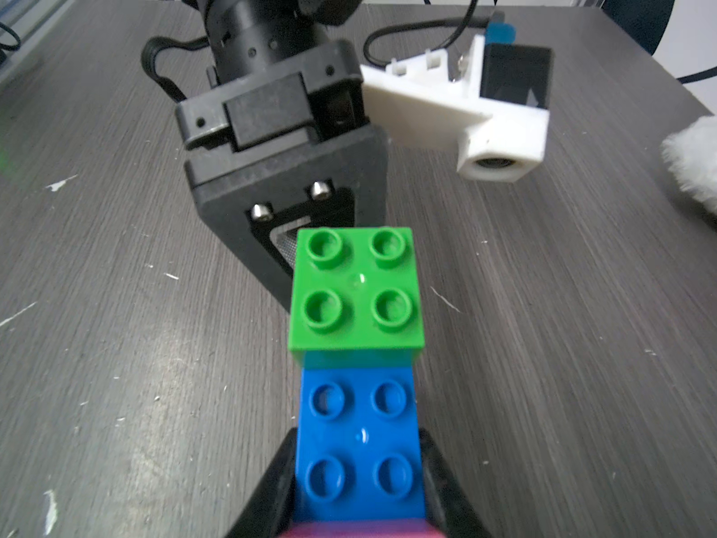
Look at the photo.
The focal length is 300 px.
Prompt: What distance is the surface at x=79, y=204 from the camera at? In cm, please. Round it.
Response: About 22 cm from the camera.

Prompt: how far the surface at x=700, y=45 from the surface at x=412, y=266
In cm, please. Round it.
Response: Best guess: 52 cm.

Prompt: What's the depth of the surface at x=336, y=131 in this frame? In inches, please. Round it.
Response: Roughly 5 in.

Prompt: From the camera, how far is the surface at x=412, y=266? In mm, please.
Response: The depth is 83 mm.

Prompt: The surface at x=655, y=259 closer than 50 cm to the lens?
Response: yes

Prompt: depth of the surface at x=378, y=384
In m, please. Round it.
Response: The surface at x=378, y=384 sits about 0.08 m away.

